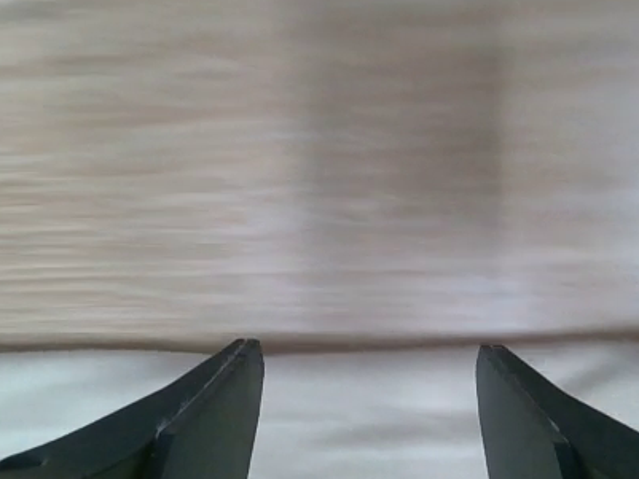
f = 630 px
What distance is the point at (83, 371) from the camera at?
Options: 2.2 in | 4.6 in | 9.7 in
9.7 in
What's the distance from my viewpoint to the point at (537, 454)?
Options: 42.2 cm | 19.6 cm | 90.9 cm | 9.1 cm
9.1 cm
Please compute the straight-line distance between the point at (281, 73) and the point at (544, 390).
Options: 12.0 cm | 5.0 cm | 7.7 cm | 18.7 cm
12.0 cm
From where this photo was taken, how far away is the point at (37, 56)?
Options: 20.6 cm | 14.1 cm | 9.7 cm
20.6 cm
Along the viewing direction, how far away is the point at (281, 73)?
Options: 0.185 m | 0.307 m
0.185 m
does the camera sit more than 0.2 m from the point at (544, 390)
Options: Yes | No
No
